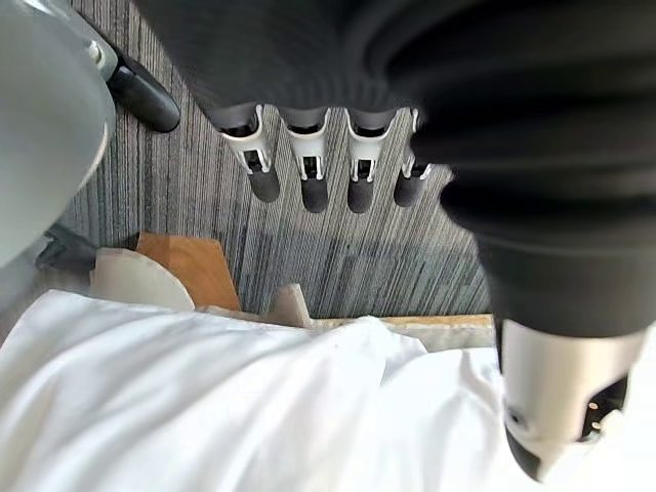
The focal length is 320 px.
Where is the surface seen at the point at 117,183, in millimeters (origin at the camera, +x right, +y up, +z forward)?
(-391, 145, 579)

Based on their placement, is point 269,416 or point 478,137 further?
point 269,416

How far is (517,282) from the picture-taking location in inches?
2.50

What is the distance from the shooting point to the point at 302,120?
0.111m

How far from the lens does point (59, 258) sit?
566mm

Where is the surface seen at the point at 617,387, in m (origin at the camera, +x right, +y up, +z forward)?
(0.056, -0.025, 0.064)

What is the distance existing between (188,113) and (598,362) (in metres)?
0.643

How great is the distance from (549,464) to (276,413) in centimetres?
20.4

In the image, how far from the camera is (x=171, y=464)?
20.1cm

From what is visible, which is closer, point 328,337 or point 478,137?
point 478,137

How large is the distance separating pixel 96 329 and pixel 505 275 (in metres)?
0.304

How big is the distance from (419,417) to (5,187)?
0.325 meters

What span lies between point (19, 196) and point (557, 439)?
0.653 feet

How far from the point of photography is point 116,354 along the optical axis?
0.799 ft

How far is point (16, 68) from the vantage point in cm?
12.9

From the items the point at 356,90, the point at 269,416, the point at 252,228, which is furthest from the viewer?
the point at 252,228

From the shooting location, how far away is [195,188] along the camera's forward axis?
61.6cm

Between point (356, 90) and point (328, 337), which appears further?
point (328, 337)

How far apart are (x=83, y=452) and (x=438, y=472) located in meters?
0.258

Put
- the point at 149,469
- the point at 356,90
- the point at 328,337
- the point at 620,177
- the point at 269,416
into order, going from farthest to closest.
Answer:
the point at 328,337, the point at 269,416, the point at 149,469, the point at 356,90, the point at 620,177

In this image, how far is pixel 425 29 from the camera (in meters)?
0.049

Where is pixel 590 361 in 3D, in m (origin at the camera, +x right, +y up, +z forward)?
(0.049, -0.019, 0.061)

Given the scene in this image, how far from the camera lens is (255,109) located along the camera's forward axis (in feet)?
0.349
